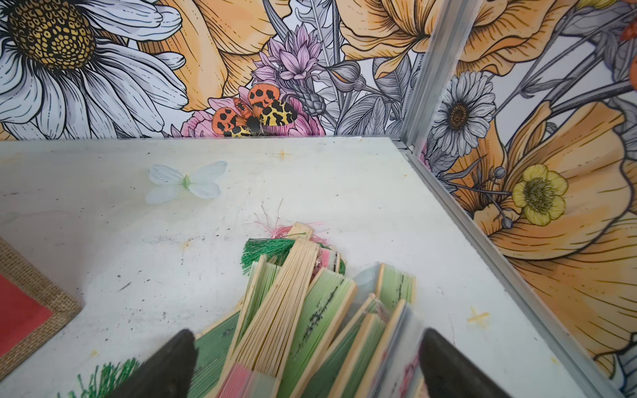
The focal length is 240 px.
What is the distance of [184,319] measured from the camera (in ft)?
0.594

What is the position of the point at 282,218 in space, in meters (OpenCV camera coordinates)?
(-0.043, 0.021, 0.272)

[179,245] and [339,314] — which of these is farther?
[179,245]

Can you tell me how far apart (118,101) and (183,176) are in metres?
0.200

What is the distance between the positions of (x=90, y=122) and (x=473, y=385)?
559 mm

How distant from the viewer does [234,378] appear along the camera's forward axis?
0.400 feet

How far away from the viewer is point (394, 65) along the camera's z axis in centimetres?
42.6

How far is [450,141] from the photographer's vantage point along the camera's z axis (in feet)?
1.368

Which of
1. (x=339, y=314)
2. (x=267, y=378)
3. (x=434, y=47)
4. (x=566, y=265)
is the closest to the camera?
(x=267, y=378)

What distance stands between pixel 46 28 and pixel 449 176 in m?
0.630

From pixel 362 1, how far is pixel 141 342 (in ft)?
1.514

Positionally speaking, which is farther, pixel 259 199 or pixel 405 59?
pixel 405 59

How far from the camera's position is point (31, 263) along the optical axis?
0.658ft

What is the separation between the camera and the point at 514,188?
1.031ft

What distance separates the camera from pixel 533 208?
29.1cm

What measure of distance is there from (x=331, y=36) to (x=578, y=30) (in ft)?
0.927

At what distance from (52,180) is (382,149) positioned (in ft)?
1.517

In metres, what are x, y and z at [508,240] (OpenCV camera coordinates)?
(0.248, 0.051, 0.321)

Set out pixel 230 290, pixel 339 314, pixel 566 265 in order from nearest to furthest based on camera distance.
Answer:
pixel 339 314 → pixel 230 290 → pixel 566 265

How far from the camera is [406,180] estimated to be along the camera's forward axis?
1.128 feet

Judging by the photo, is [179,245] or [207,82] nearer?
[179,245]

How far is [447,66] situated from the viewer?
0.407 metres

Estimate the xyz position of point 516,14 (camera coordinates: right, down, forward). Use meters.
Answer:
(0.242, -0.211, 0.306)
